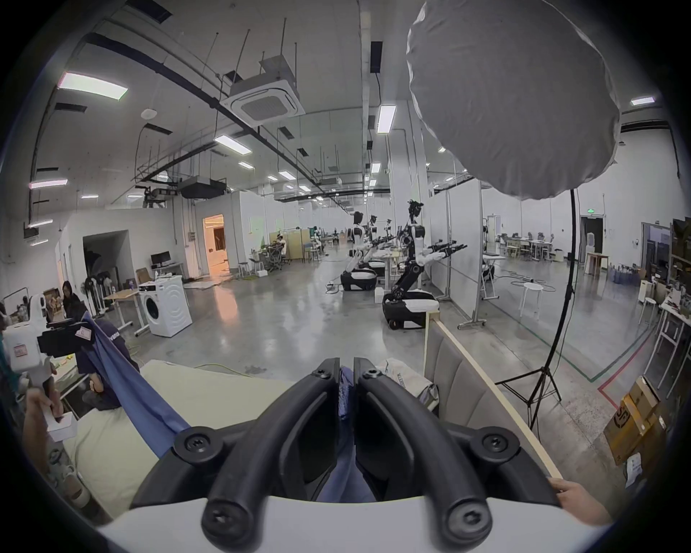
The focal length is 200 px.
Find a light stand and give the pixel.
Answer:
(569, 297)

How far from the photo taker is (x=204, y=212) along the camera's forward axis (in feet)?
20.899

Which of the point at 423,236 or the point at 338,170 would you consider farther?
the point at 338,170

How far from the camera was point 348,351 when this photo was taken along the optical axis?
2087 millimetres

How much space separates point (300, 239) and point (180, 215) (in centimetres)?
474.4

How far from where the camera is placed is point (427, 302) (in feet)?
7.753

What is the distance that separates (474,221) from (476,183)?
1.504ft

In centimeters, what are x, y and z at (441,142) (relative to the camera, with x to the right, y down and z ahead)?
(41.5, -58.1, 69.6)

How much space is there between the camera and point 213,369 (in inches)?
67.57

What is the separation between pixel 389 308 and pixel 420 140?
528.3cm

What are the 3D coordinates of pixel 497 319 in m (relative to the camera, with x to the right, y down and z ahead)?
(2.106, 0.596, 2.300)

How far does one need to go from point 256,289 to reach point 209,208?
4.352 meters

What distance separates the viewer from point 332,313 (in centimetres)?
314.2

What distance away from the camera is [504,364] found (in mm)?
1457

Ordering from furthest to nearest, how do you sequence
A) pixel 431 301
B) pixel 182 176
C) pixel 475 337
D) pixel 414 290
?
1. pixel 182 176
2. pixel 414 290
3. pixel 431 301
4. pixel 475 337

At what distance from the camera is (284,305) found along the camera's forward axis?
3.585 m

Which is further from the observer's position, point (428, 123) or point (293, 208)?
point (293, 208)

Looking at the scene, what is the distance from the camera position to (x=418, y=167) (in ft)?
16.721
